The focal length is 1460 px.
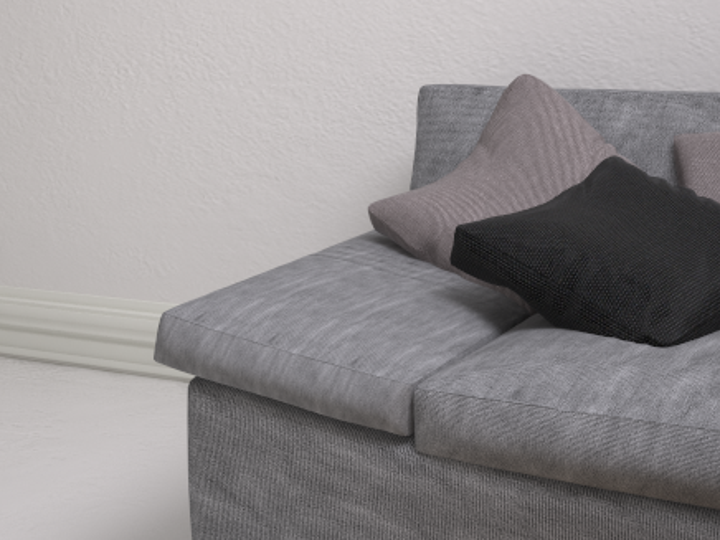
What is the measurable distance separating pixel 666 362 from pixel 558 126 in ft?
2.23

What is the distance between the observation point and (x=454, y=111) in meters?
2.81

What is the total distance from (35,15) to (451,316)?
69.8 inches

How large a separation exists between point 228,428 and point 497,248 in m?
0.49

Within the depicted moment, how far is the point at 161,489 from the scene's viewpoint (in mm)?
2891

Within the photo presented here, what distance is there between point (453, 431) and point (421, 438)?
5cm

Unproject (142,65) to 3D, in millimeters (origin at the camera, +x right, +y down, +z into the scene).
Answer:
(-524, -494, 3483)

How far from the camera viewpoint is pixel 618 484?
190 cm

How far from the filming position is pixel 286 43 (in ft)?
10.8

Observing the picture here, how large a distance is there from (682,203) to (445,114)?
0.63 meters

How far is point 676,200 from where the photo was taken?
2335 millimetres

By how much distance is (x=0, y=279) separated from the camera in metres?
3.82

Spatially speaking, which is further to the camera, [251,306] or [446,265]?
[446,265]

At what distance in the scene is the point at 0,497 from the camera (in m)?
2.86

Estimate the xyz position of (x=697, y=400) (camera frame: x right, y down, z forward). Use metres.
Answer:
(0.42, 0.16, 1.91)

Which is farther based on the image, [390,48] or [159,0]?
[159,0]

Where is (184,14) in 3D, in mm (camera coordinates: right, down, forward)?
(-414, -604, 3402)

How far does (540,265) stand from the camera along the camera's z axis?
7.25 ft

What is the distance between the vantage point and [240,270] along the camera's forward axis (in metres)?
3.48

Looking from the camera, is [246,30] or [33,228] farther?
[33,228]

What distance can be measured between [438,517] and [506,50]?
4.33 ft

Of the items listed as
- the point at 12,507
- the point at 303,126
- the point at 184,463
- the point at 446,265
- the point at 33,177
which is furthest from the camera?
the point at 33,177

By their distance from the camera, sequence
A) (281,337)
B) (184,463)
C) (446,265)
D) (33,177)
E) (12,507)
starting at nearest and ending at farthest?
(281,337) < (446,265) < (12,507) < (184,463) < (33,177)
